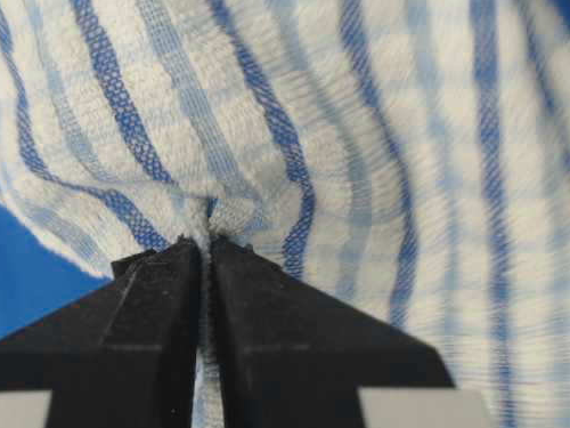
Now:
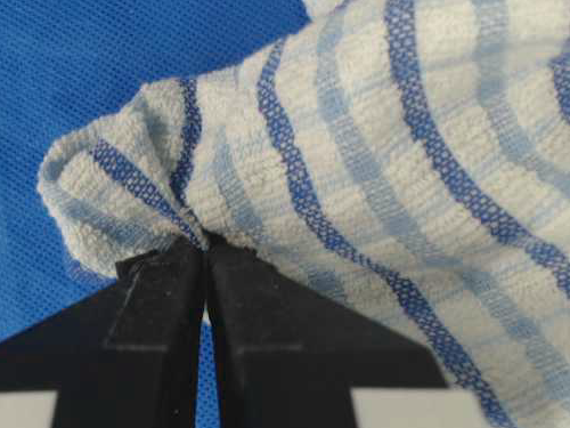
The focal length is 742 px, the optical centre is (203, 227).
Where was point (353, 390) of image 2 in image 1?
on the gripper
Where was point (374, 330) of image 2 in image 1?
on the gripper
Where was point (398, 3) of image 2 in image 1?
out of view
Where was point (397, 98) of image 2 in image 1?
out of view
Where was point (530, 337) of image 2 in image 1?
out of view
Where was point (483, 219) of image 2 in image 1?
out of view
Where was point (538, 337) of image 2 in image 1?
out of view
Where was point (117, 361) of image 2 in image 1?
on the gripper
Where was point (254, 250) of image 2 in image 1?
moved
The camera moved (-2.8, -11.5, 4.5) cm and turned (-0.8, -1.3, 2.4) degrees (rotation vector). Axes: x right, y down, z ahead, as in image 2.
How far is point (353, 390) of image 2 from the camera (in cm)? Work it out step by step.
Match in image 1: it moves with the camera, so can't triangulate
Depth by eye: about 7.9 cm
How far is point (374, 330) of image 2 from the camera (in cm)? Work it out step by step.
Match in image 1: it moves with the camera, so can't triangulate
Depth by eye: about 9.6 cm
